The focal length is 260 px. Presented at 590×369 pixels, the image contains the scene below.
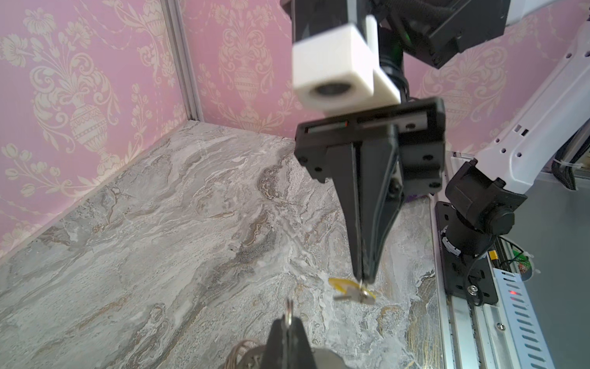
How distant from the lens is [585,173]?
0.63 metres

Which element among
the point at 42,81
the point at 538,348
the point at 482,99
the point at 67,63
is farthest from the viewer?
the point at 482,99

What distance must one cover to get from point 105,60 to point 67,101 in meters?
0.12

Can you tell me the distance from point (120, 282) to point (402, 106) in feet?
1.55

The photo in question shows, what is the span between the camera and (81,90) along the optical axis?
0.54 meters

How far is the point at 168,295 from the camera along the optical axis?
0.40 meters

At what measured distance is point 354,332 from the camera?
368 mm

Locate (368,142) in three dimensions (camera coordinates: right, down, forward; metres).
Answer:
(0.046, -0.024, 0.165)

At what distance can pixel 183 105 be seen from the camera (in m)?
0.85

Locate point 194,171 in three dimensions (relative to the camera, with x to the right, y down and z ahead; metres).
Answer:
(-0.247, -0.030, 0.636)

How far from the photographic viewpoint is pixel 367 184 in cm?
15.9

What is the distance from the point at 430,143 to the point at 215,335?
1.151 ft

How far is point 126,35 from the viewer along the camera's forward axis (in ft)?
2.00

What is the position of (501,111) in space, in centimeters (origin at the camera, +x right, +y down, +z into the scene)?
(48.3, -16.1, 62.5)

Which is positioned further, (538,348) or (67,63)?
(67,63)

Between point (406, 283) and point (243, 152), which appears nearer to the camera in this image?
point (406, 283)

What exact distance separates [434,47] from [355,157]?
112mm

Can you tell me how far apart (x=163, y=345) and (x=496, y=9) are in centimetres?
48.5

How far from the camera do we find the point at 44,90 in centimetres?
47.8

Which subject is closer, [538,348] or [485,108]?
[538,348]

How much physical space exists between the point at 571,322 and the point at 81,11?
972 mm

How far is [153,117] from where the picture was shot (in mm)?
736

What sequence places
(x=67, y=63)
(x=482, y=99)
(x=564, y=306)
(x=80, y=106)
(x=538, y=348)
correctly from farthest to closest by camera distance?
(x=482, y=99), (x=80, y=106), (x=67, y=63), (x=564, y=306), (x=538, y=348)
